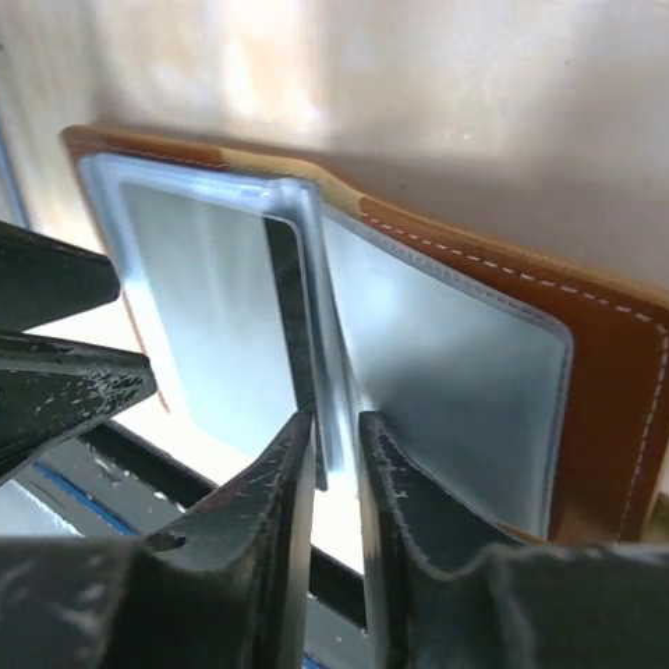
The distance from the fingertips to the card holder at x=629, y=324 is 75 millimetres.
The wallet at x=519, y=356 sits 55 millimetres from the gripper's fingertips.
